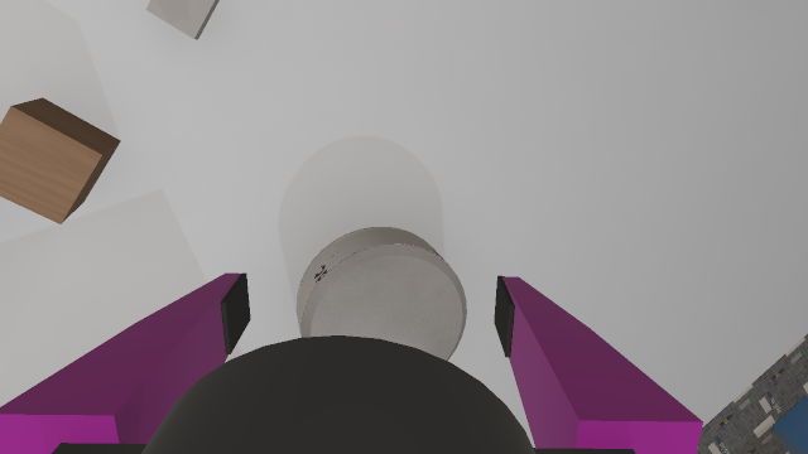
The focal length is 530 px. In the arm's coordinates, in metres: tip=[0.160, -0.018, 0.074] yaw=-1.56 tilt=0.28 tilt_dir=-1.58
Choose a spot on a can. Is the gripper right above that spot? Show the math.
Can: pixel (383, 291)
Spot straight below the gripper: (331, 215)
Offset right in the image ≈ 0.020 m
Offset up in the image ≈ -0.029 m
Image right, in the arm's axes = (cos(yaw), sin(yaw)) = (cos(-1.56), sin(-1.56)) = (0.011, -1.000)
Image up, in the arm's axes = (-sin(yaw), cos(yaw)) = (1.000, 0.011)
Move = offset right × image right + offset up × image up = 0.020 × (0.011, -1.000) + (-0.029) × (1.000, 0.011) = (-0.029, -0.020) m
Goal = tip + move = (0.160, -0.018) + (-0.029, -0.020) = (0.131, -0.038) m
Distance to move = √((-0.029)² + (-0.020)²) = 0.035 m
Lined up (within 0.02 m)? 0.035 ≥ 0.02, so no
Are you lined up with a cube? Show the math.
Cube: pixel (184, 14)
Spot straight below the gripper: (331, 215)
Offset right in the image ≈ -0.057 m
Offset up in the image ≈ 0.093 m
Image right, in the arm's axes = (cos(yaw), sin(yaw)) = (cos(-1.56), sin(-1.56)) = (0.011, -1.000)
Image up, in the arm's axes = (-sin(yaw), cos(yaw)) = (1.000, 0.011)
Move = offset right × image right + offset up × image up = -0.057 × (0.011, -1.000) + 0.093 × (1.000, 0.011) = (0.092, 0.058) m
Goal = tip + move = (0.160, -0.018) + (0.092, 0.058) = (0.252, 0.040) m
Distance to move = √(0.092² + 0.058²) = 0.109 m
Lined up (within 0.02 m)? 0.109 ≥ 0.02, so no
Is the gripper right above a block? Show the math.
Block: pixel (51, 158)
Spot straight below the gripper: (331, 215)
Offset right in the image ≈ -0.109 m
Offset up in the image ≈ 0.041 m
Image right, in the arm's axes = (cos(yaw), sin(yaw)) = (cos(-1.56), sin(-1.56)) = (0.011, -1.000)
Image up, in the arm's axes = (-sin(yaw), cos(yaw)) = (1.000, 0.011)
Move = offset right × image right + offset up × image up = -0.109 × (0.011, -1.000) + 0.041 × (1.000, 0.011) = (0.040, 0.109) m
Goal = tip + move = (0.160, -0.018) + (0.040, 0.109) = (0.200, 0.091) m
Distance to move = √(0.040² + 0.109²) = 0.116 m
Lined up (within 0.02 m)? 0.116 ≥ 0.02, so no
